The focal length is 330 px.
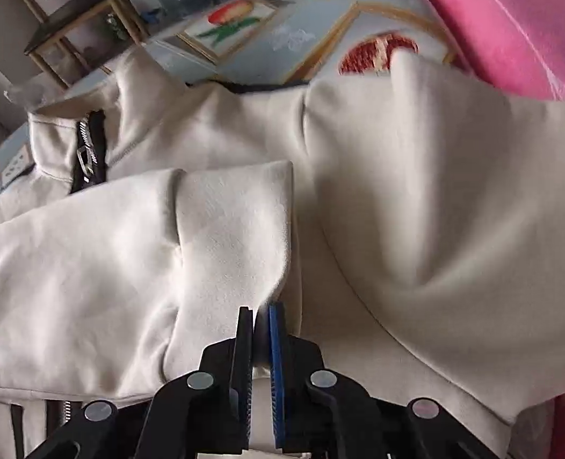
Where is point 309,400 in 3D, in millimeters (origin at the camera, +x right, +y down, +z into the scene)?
(7, 43, 75)

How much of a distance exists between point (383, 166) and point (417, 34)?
12.9 cm

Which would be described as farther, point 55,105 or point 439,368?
point 55,105

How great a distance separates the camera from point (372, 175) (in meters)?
0.17

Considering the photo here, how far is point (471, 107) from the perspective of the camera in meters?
0.14

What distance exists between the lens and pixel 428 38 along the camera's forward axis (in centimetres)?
19.8

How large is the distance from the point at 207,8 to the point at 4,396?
1678mm

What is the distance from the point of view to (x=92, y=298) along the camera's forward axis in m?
0.19

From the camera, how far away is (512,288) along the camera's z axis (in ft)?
0.42

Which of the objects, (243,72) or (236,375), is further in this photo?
(243,72)

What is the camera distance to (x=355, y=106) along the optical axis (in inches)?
7.50

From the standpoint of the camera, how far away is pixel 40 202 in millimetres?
256

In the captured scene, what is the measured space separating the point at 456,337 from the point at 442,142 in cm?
8.9

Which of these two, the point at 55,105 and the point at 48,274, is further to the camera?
the point at 55,105

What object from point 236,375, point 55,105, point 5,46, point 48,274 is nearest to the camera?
point 236,375

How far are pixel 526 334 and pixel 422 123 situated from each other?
0.366ft

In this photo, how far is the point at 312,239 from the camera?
169 mm

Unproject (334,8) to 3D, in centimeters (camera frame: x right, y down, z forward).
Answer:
(5.4, -21.0, 26.1)

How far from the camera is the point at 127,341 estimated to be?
0.17 m

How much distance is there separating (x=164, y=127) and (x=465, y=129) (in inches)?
7.89

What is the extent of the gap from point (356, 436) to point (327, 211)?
124 millimetres

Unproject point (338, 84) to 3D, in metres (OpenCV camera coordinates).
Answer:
(0.039, -0.098, 0.207)

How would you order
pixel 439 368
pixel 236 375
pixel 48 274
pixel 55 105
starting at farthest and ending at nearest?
pixel 55 105, pixel 48 274, pixel 439 368, pixel 236 375
